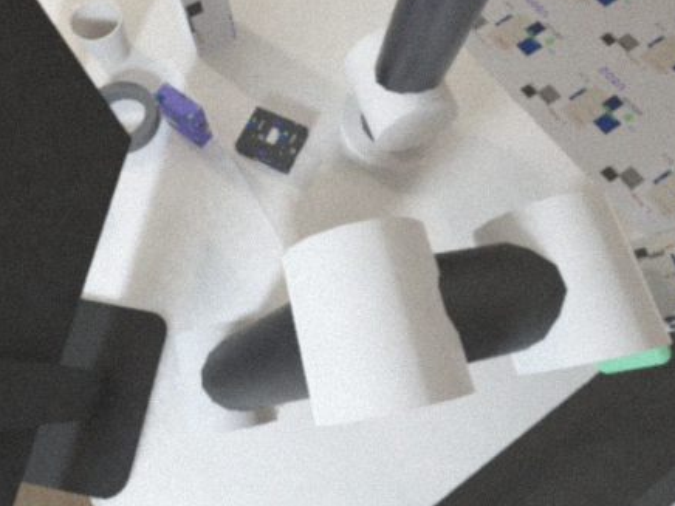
Input: Distance of the cup seen at (98, 25) relative to the spot at (102, 288)?
[1] 20.8 centimetres [2] 40.8 centimetres
Output: 2
Input: Distance of the spot at (22, 105) relative to the box seen at (183, 115)?
[1] 7.7 centimetres [2] 27.1 centimetres [3] 14.4 centimetres [4] 51.0 centimetres
Output: 2
Input: Distance of the spot at (630, 403) relative to the spot at (397, 259)?
[1] 27.2 centimetres [2] 55.8 centimetres [3] 13.3 centimetres [4] 114.2 centimetres
Output: 2
Input: Distance of the spot at (395, 163) relative to the spot at (262, 127)?
[1] 11.8 centimetres [2] 32.2 centimetres [3] 53.1 centimetres [4] 19.5 centimetres
Output: 4
Input: how far away is the cup seen at (98, 25) from the camera in this shot
[1] 147.3 centimetres [2] 104.8 centimetres [3] 74.6 centimetres
Output: 3
